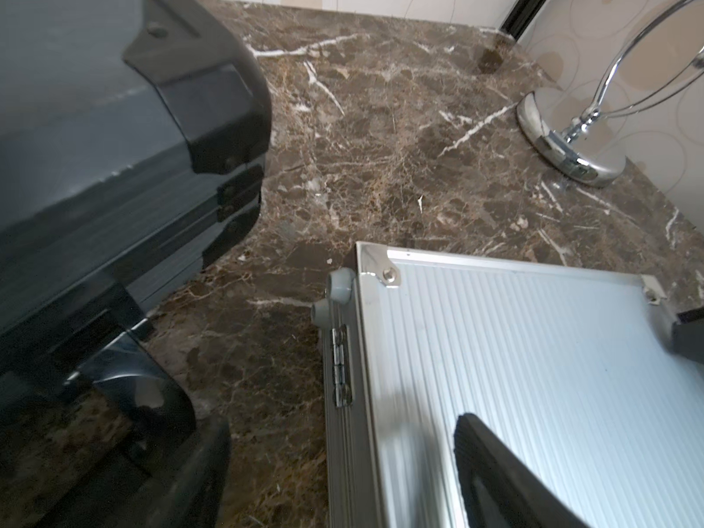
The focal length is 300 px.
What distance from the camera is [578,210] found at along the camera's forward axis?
332 millimetres

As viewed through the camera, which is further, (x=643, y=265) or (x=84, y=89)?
(x=643, y=265)

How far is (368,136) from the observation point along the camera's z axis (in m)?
0.27

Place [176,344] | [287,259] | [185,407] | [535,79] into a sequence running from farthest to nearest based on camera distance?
[535,79], [287,259], [176,344], [185,407]

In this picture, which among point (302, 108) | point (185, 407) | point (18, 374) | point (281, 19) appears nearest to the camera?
point (18, 374)

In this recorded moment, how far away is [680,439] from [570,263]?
17.4 cm

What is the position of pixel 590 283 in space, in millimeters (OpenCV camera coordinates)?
(131, 10, 169)

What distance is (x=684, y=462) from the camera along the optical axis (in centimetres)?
13.0

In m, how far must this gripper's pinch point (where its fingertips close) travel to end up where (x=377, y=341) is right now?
0.03

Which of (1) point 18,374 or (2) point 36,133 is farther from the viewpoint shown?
(1) point 18,374

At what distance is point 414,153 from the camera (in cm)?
27.9

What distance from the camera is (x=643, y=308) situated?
0.17 metres

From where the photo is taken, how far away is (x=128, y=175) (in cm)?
8.0

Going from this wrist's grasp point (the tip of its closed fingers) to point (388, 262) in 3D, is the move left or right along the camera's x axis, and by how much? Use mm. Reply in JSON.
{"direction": "right", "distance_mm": 19}

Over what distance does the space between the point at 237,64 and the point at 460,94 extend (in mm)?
338

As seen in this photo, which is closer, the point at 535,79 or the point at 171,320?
the point at 171,320

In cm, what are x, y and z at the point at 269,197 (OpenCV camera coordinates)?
(-5.7, -4.3, 20.1)

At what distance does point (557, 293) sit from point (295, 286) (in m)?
0.14

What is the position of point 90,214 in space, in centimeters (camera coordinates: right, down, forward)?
(-7.2, -1.3, 7.8)

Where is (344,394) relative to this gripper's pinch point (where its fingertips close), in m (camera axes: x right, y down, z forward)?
(0.001, -0.001, 0.024)

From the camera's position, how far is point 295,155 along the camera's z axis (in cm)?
22.7

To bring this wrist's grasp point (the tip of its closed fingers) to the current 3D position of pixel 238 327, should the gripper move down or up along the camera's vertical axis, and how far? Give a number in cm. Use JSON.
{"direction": "up", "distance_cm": 1.8}

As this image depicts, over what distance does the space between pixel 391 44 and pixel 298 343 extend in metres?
0.36

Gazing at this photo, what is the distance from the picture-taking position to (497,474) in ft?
0.24

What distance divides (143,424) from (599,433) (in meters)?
0.18

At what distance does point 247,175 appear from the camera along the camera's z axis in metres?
0.13

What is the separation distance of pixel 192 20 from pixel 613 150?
475mm
